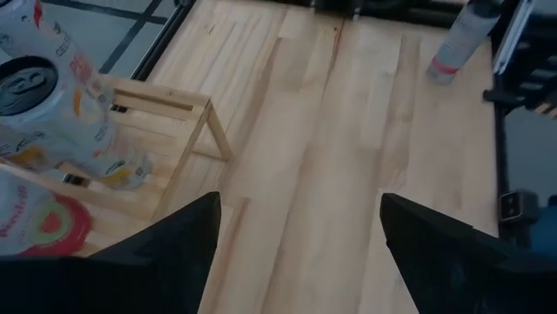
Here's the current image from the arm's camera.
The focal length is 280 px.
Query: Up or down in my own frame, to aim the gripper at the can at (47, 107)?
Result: Up.
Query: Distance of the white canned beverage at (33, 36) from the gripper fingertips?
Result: Approx. 323 mm.
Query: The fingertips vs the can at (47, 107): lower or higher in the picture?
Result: Lower.
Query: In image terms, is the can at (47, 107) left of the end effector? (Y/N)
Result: Y.
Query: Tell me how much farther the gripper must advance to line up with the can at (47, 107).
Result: Approx. 103 mm.
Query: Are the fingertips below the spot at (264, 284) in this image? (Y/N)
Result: N.
